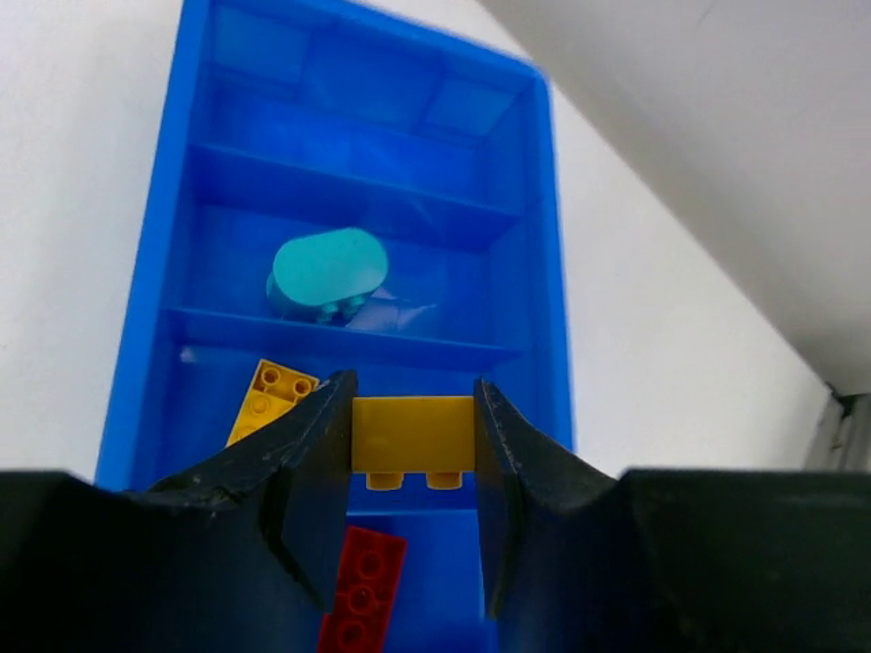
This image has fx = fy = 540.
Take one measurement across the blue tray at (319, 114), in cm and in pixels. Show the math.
True size ≈ 20.1 cm
Opposite edges: (140, 245), (557, 218)
Apparent size = √((557 − 140)² + (245 − 218)²) = 418 px
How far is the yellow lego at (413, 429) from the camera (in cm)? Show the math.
True size ≈ 1.9 cm
Opposite edges: (413, 397), (413, 472)
Apparent size = 472 − 397 = 75 px
Distance = focal length × true size / apparent size = 540 × 1.9 / 75 = 13.7 cm
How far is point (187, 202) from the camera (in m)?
0.249
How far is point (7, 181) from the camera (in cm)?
26.9
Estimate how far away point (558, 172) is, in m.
0.419
